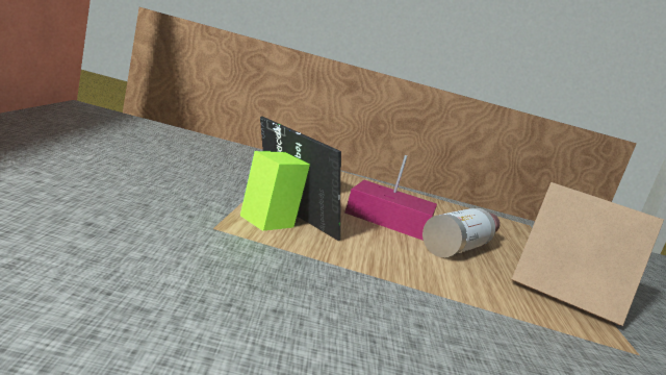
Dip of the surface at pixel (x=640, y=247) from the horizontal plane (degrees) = 70 deg
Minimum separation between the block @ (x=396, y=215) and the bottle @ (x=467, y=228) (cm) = 0.8 cm
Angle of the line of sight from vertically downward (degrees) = 75 deg
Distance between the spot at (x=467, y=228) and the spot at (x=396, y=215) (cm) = 9.6 cm
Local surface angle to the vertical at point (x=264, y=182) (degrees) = 0 deg
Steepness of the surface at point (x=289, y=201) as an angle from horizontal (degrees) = 90 deg
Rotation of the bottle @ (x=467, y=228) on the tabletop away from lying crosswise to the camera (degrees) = 50 deg
